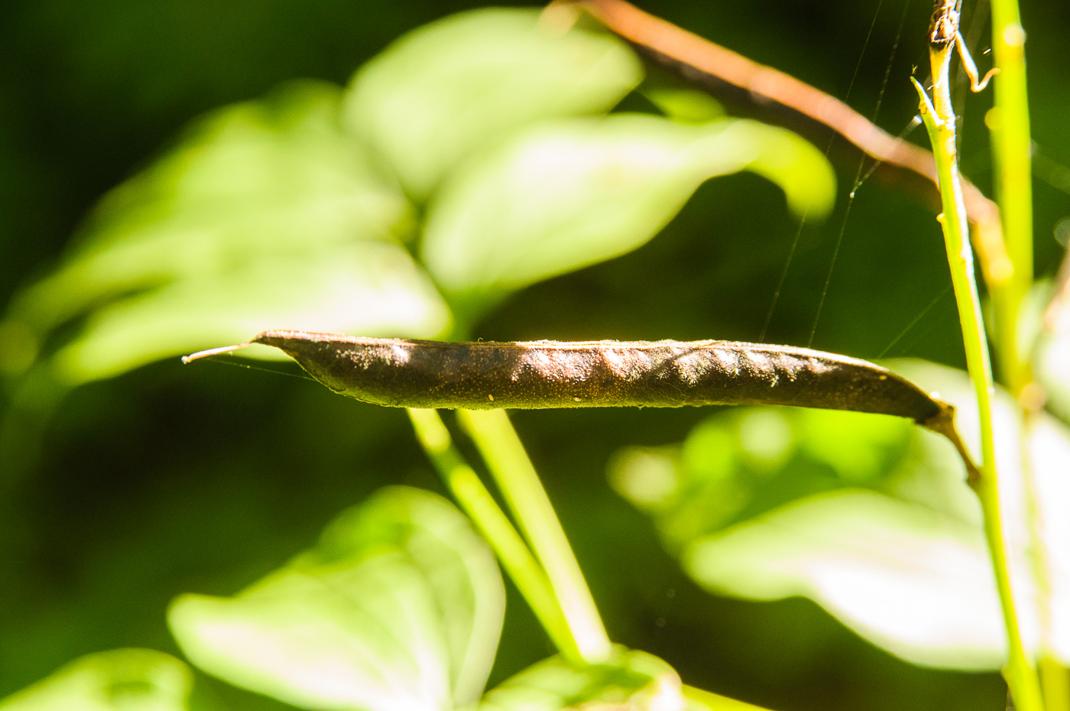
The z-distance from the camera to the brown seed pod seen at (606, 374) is 5.7cm.
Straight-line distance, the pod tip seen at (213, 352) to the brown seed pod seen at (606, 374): 2.5cm.
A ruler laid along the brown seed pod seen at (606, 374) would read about 5.0cm.
